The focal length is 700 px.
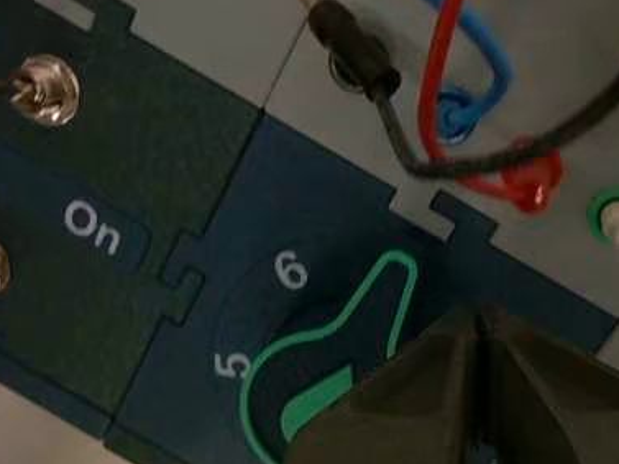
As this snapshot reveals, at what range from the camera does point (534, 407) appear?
0.09 metres

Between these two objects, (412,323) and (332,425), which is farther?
(412,323)

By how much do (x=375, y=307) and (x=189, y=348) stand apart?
63mm

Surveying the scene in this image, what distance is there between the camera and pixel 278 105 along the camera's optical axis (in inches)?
6.59

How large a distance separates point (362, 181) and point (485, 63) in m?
0.04

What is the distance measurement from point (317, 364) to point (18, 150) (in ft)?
0.31

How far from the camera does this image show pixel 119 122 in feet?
0.59

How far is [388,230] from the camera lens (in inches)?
6.63

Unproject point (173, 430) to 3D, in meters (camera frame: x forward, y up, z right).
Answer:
(0.204, -0.054, -0.036)

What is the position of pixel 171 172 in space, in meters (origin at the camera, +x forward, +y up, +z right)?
(0.181, 0.015, -0.033)

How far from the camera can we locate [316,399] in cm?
16.4

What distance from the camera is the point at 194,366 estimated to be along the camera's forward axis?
196 millimetres

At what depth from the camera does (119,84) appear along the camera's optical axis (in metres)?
0.18

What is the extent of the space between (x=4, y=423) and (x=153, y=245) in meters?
0.19

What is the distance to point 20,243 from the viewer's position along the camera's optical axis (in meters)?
0.20

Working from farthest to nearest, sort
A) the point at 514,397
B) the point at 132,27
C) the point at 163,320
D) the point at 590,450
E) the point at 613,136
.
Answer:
the point at 163,320
the point at 132,27
the point at 613,136
the point at 514,397
the point at 590,450

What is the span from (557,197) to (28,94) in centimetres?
12.8

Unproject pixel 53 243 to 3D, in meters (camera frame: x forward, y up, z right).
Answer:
(0.197, -0.003, -0.065)

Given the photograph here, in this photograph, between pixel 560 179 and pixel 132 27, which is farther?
pixel 132 27

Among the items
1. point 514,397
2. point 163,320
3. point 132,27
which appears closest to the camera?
point 514,397

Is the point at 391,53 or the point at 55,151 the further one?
the point at 55,151

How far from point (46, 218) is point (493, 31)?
124mm

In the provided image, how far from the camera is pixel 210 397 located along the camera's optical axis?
0.646ft
